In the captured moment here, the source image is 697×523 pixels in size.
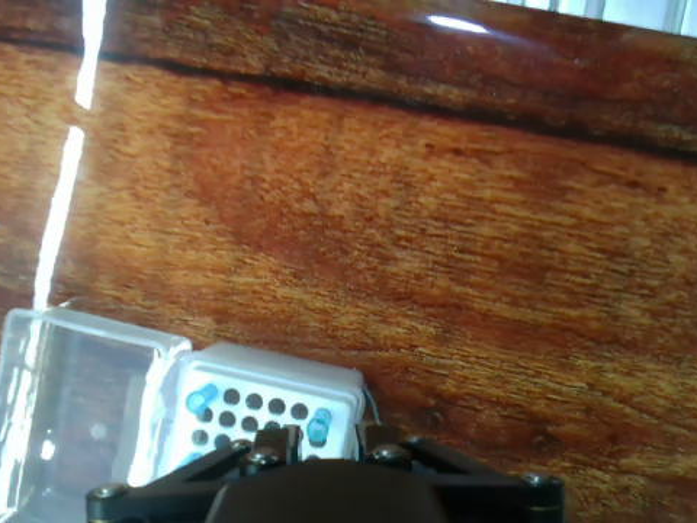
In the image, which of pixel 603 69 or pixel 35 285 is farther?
pixel 35 285

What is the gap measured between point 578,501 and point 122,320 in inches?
10.26

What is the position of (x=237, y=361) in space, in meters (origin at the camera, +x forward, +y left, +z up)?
(0.315, 0.054, -0.048)

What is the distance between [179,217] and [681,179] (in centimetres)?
26.3

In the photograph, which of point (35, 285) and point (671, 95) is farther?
point (35, 285)

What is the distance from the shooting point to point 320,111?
1.143 ft

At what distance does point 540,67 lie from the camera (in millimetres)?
341

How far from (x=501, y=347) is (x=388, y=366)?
0.060 metres

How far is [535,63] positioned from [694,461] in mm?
220

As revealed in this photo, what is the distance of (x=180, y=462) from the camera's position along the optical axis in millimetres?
298

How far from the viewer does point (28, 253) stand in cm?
36.0

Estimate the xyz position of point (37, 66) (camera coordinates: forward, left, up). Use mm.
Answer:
(357, 171, 107)

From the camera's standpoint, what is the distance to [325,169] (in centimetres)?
34.9

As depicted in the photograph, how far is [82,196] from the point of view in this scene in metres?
0.358

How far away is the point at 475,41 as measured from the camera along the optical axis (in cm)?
34.3

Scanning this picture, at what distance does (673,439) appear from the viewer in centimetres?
34.2

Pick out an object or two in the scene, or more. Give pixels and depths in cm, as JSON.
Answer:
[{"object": "white holder", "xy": [256, 411], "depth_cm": 29.8}]
